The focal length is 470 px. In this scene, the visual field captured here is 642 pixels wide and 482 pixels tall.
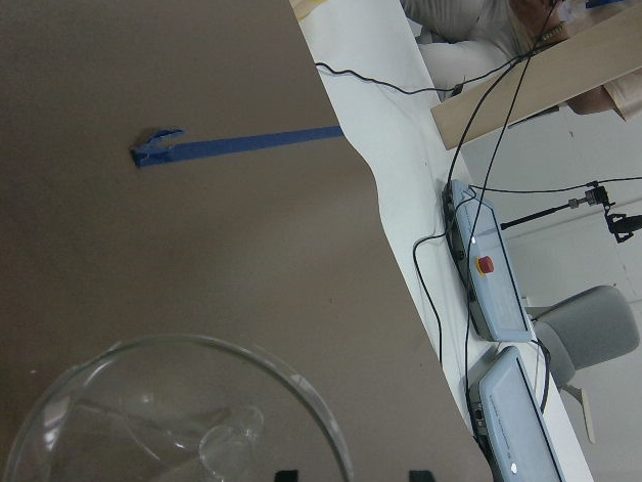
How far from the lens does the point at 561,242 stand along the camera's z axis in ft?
6.977

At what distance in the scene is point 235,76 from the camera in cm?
32.6

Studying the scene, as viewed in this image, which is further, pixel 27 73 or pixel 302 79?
pixel 302 79

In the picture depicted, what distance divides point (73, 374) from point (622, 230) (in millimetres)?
1131

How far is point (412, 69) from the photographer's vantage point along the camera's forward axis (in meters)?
0.962

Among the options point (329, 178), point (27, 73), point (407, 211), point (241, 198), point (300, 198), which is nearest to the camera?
point (27, 73)

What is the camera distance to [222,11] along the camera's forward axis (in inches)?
13.21

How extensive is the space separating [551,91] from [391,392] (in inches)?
27.66

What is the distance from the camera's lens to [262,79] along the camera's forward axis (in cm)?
34.8

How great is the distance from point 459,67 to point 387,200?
2.075 ft

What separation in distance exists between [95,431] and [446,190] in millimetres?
760

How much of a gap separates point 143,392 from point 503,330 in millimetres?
709

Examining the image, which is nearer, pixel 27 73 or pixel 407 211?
pixel 27 73

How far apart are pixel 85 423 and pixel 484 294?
69.5 cm

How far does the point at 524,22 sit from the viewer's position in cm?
129.8

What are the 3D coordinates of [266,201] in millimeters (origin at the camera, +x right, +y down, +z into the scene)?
(-36, -26, 310)

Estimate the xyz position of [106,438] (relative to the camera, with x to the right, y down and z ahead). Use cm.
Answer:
(-8.5, 7.9, 18.9)

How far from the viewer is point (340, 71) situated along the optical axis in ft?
2.302

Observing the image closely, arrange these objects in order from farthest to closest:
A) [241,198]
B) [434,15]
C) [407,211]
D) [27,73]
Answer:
[434,15], [407,211], [241,198], [27,73]

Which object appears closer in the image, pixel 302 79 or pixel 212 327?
pixel 212 327

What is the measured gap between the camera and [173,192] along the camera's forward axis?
0.828 feet

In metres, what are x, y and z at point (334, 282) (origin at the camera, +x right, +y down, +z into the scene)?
(0.010, 0.030, 0.340)

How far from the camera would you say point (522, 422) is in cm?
75.0
